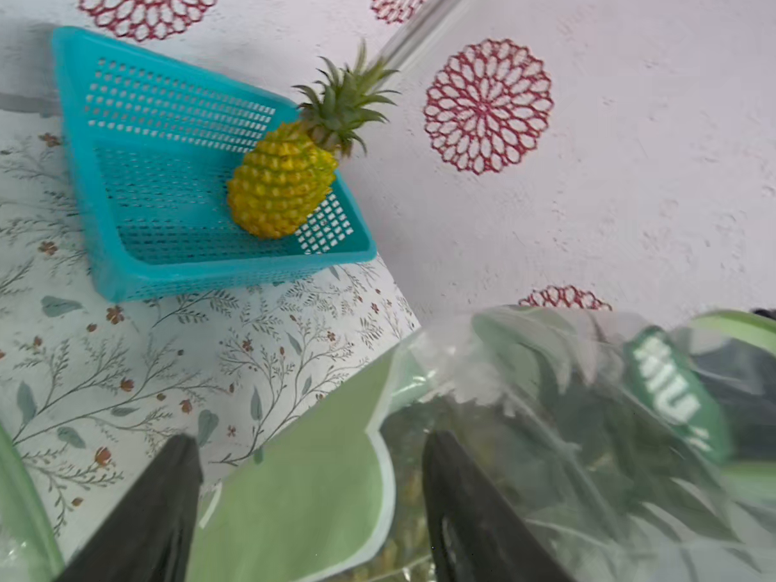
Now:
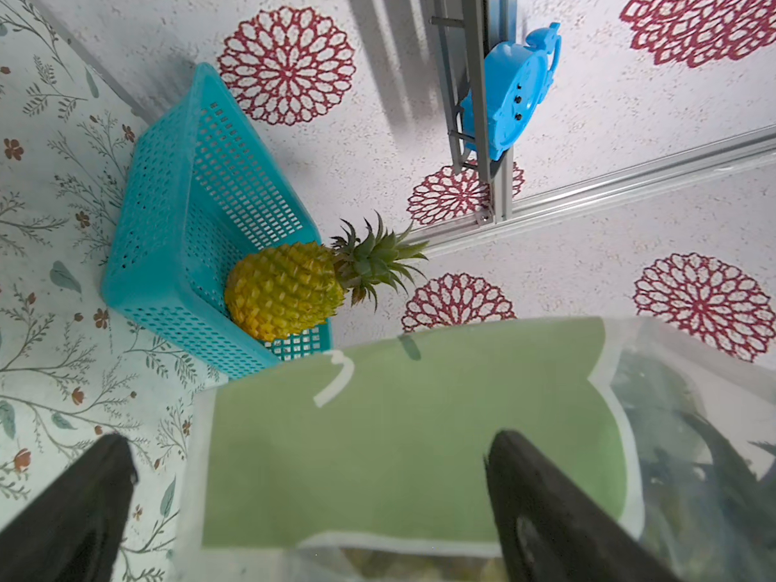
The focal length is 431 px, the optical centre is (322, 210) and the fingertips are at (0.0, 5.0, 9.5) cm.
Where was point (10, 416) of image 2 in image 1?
[73, 434]
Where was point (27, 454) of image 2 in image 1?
[105, 450]
